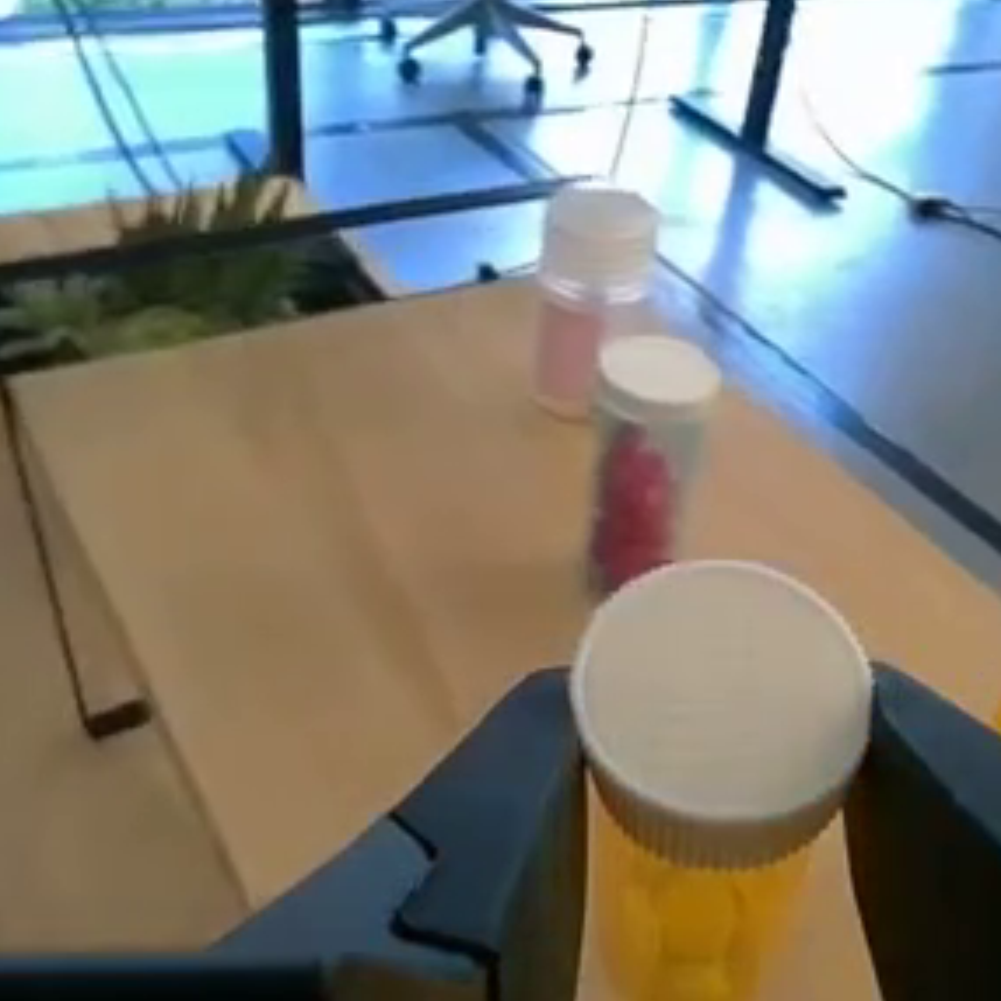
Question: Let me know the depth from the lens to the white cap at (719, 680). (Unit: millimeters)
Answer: 97 mm

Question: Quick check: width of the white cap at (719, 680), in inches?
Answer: 1.0 in

